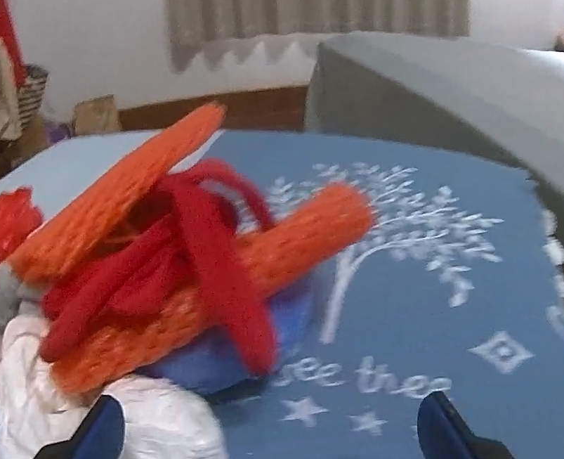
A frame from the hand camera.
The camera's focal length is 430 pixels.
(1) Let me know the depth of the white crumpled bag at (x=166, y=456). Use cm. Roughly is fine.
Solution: 13cm
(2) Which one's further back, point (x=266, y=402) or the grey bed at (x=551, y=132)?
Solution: the grey bed at (x=551, y=132)
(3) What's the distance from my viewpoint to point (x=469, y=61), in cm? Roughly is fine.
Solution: 117cm
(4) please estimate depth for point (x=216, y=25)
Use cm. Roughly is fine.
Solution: 189cm
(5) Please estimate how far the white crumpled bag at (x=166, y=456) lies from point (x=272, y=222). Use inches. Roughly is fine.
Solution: 4in
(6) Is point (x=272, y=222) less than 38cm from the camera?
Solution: yes
